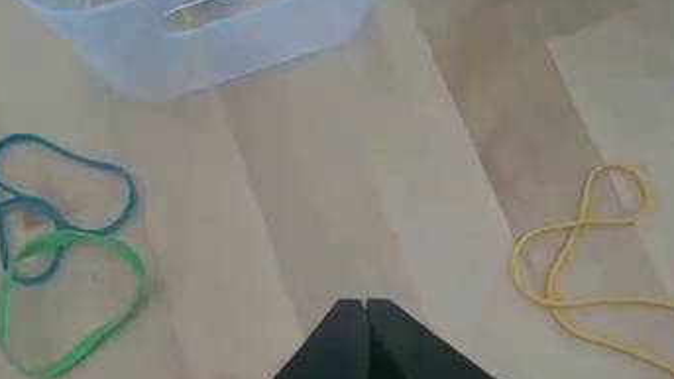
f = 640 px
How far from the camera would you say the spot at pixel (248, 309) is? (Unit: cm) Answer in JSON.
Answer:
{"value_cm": 24.5}
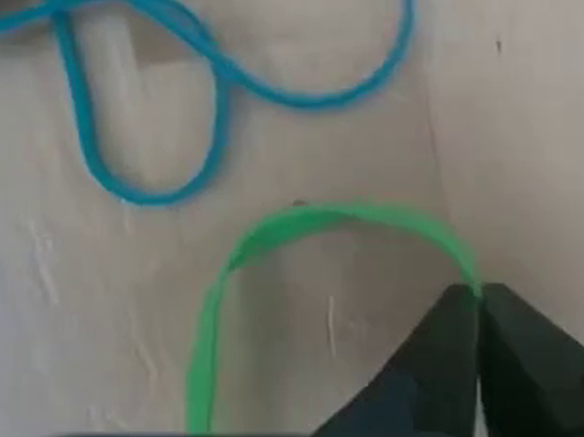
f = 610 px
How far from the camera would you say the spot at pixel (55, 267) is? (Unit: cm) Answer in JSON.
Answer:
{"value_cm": 11.6}
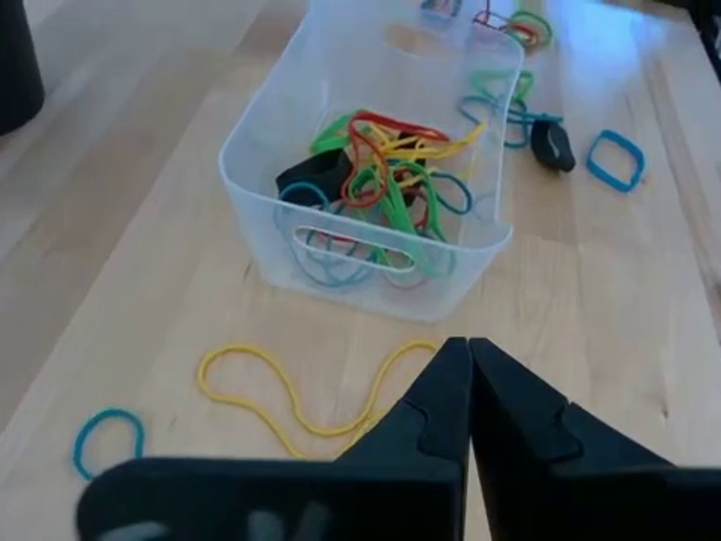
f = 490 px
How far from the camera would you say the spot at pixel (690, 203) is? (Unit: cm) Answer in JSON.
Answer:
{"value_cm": 37.0}
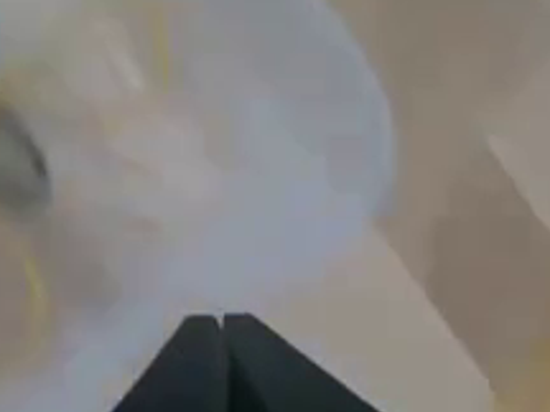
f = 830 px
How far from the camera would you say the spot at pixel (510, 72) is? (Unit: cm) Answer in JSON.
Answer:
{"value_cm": 29.6}
